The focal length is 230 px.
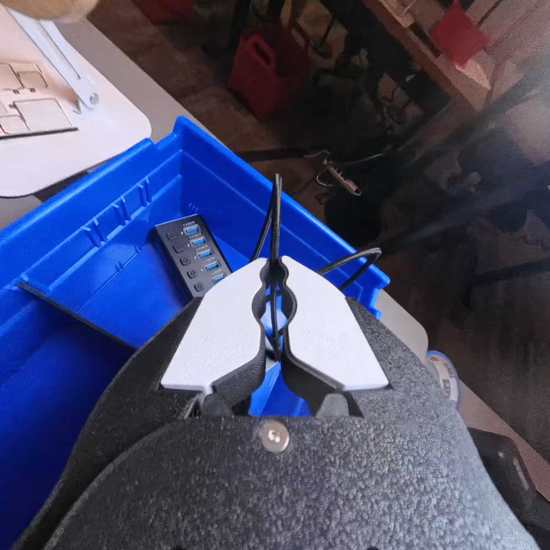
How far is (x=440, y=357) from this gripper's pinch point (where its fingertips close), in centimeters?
37.1

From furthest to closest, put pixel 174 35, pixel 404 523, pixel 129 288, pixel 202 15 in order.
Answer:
pixel 202 15, pixel 174 35, pixel 129 288, pixel 404 523

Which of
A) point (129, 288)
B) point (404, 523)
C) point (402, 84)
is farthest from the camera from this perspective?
point (402, 84)

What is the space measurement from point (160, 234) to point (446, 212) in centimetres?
33.5

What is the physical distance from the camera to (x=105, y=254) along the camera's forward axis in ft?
0.575

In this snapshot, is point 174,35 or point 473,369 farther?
point 473,369

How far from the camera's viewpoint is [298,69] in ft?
4.413

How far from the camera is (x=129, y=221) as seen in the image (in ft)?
0.587

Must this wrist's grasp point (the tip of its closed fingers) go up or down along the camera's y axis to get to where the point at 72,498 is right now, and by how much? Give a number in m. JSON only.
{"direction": "down", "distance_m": 0.051}

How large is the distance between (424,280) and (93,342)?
1.836 metres

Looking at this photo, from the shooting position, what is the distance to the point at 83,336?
184mm

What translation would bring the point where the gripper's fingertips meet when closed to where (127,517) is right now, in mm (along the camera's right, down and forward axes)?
(-25, 50, -105)

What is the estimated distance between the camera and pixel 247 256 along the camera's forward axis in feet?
0.857

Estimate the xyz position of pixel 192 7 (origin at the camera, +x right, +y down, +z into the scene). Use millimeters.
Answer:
(-523, -1685, 1456)

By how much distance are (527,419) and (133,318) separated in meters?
2.508

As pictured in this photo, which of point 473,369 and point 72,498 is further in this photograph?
point 473,369

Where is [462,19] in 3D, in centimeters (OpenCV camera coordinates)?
(71.6, -97.6, 88.2)

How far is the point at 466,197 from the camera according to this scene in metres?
0.274

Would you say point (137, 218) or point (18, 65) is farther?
point (18, 65)

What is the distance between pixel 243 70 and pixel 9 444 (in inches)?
65.00

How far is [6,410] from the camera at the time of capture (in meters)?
0.156

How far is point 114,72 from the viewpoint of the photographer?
0.271 meters

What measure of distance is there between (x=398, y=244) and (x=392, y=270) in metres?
1.265

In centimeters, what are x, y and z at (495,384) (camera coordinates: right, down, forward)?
(148.9, 74.2, 155.9)

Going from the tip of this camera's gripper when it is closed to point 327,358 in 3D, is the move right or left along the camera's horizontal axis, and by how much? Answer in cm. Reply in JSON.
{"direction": "right", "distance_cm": 1.7}

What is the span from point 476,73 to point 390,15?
21.44 inches

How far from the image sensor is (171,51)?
1313 mm
